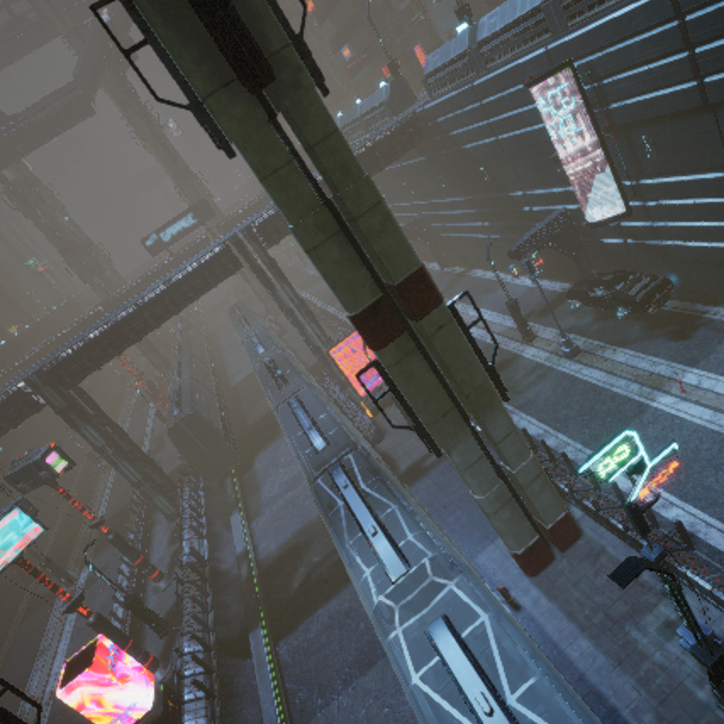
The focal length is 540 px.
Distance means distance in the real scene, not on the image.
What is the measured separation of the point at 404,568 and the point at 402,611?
208cm

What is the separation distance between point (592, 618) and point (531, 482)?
3881mm

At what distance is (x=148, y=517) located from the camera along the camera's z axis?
36617 millimetres

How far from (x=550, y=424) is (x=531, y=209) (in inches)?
514

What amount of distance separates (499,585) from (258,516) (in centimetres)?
1843

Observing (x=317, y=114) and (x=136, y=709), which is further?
(x=136, y=709)

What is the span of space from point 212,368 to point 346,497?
40.8 m

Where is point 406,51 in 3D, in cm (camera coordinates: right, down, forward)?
(422, -2858, 4980)

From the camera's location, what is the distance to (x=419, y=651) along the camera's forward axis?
1271 centimetres

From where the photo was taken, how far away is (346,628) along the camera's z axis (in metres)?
20.9

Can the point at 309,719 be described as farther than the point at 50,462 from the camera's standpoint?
No

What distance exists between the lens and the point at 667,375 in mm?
20119

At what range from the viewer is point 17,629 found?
35101 mm

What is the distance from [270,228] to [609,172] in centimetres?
1839

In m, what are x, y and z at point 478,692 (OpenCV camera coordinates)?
(2.15, 5.99, 9.72)

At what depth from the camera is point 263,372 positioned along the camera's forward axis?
34.3 meters

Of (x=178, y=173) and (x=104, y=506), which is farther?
(x=178, y=173)

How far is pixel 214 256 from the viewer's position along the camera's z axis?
31.2 meters

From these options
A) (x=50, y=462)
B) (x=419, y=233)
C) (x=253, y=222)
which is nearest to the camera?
(x=50, y=462)

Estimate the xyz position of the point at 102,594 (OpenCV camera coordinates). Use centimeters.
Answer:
(-1489, 1346, 3241)

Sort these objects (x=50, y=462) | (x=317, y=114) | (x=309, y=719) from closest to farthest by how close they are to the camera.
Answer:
(x=317, y=114)
(x=309, y=719)
(x=50, y=462)

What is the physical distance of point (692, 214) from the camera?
64.3ft

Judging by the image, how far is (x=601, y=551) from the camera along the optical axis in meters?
15.9
